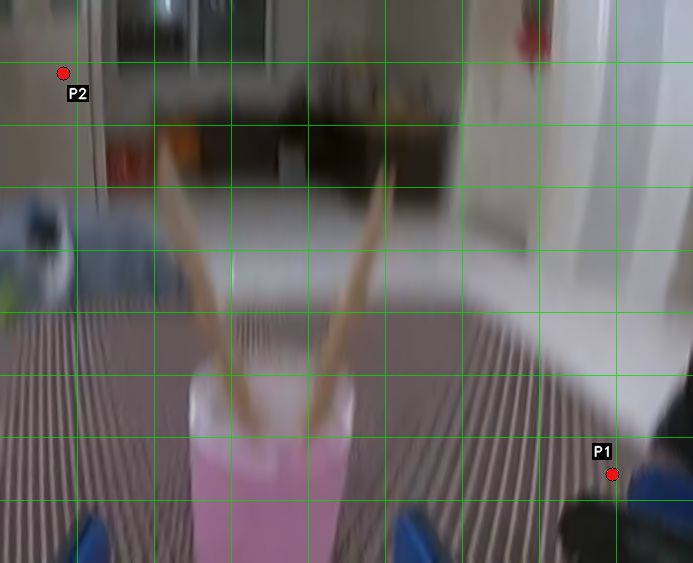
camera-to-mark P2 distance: 304 cm.
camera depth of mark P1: 43 cm.
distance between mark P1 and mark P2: 354 cm.
